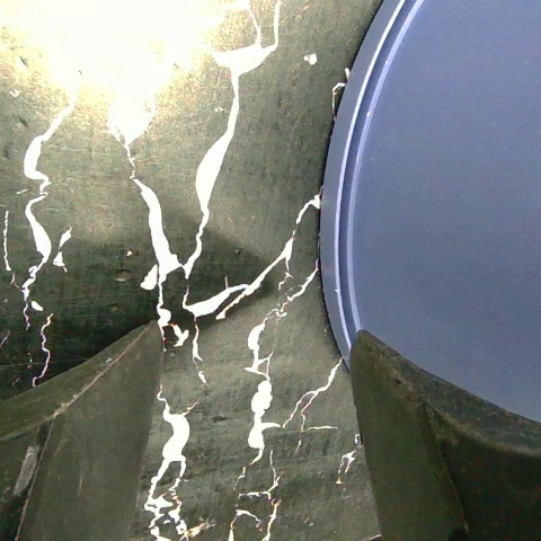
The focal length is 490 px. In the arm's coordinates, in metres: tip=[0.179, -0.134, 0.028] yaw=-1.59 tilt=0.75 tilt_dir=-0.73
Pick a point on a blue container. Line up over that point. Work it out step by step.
Blue container: at (535, 196)
Where the gripper would land: (228, 318)
Gap right in the image ≈ 0.073 m
Gap up in the image ≈ 0.042 m
Image right, in the arm's axes = (cos(yaw), sin(yaw)) = (cos(-1.59), sin(-1.59)) = (-0.019, -1.000)
Image up, in the arm's axes = (-sin(yaw), cos(yaw)) = (1.000, -0.019)
Move = gap right · image right + gap up · image up = 0.073 · (-0.019, -1.000) + 0.042 · (1.000, -0.019) = (0.041, -0.074) m
New position = tip + move = (0.179, -0.134) + (0.041, -0.074) = (0.220, -0.208) m
Distance to move = √(0.041² + (-0.074)²) = 0.085 m
Lined up before moving (within 0.02 m)? 0.085 ≥ 0.02, so no
